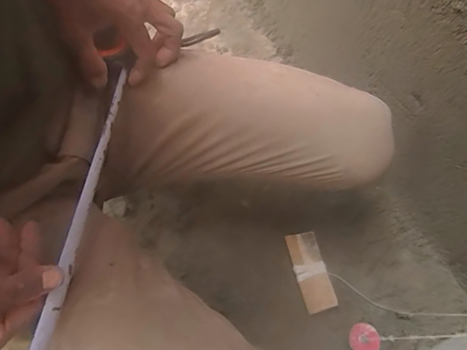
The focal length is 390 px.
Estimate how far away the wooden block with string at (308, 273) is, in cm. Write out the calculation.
Endpoints: (296, 234), (324, 310)
True span ≈ 13.2 cm
Apparent span = sqrt((324 - 296)^2 + (310 - 234)^2) = 81 px
Distance = focal length * true span / apparent span = 390 * 13.2 / 81 = 63.6 cm
